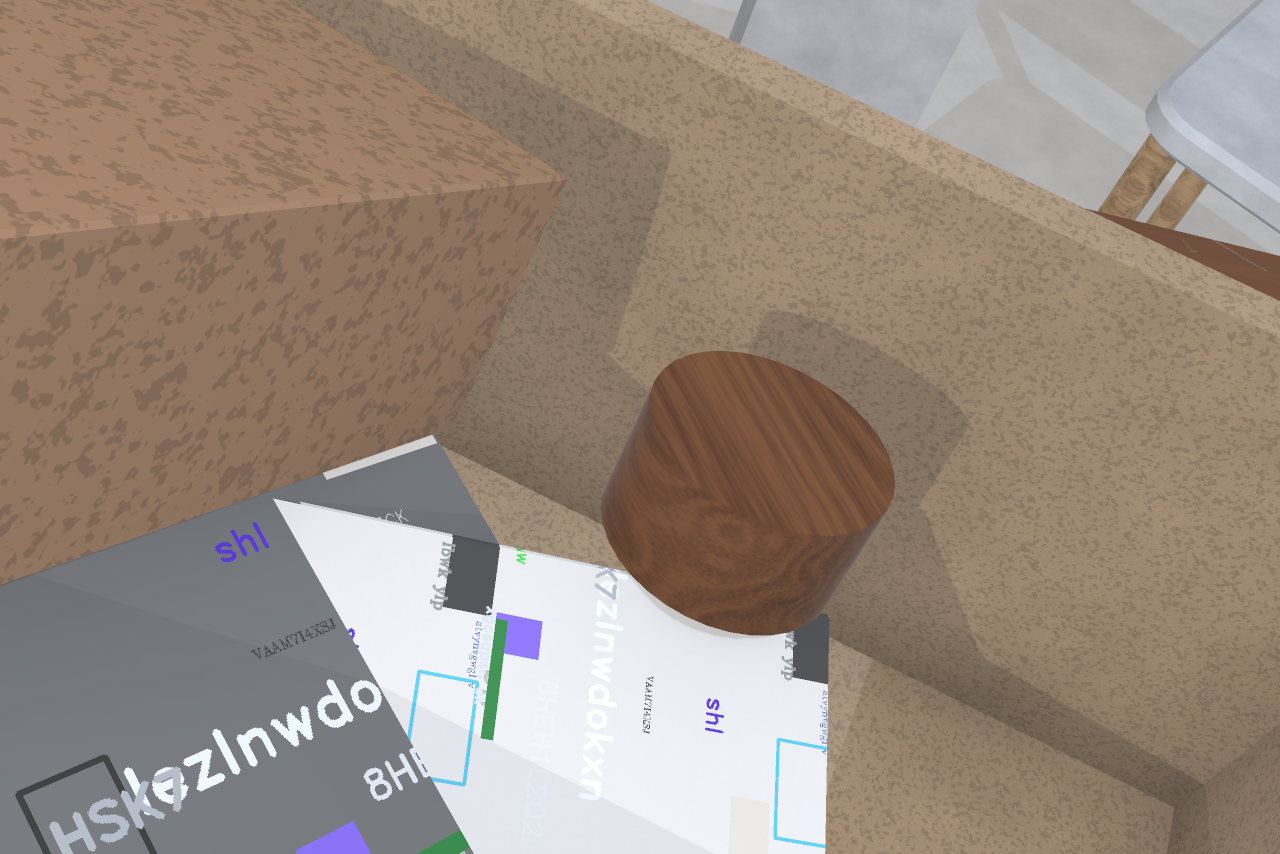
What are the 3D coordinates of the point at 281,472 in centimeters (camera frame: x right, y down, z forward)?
(-6.3, 0.8, 27.3)

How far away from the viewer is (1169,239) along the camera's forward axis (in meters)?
0.622

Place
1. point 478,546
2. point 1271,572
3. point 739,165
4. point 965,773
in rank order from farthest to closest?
point 965,773, point 1271,572, point 739,165, point 478,546

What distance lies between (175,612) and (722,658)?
10.6cm

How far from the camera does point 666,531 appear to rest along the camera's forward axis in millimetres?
302

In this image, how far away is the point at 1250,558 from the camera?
0.376m

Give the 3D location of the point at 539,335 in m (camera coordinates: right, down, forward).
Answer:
(-0.027, -0.024, 0.416)

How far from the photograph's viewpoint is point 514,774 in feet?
0.938

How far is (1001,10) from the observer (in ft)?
6.563

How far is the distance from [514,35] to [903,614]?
0.196 m

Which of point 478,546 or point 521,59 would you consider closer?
point 478,546

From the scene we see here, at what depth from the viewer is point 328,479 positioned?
30.2 cm

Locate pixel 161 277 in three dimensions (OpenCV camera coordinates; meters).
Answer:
(-0.065, -0.020, 0.212)

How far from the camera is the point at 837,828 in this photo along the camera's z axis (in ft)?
1.384

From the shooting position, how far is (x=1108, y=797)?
0.450 meters

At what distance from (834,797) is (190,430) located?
246mm

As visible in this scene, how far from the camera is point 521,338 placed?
41.9cm

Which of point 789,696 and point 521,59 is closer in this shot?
point 789,696

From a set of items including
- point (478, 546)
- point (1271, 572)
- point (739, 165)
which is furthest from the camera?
point (1271, 572)

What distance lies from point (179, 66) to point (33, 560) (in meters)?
0.087

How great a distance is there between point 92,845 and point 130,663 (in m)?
0.032

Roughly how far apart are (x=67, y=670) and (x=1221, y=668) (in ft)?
0.949
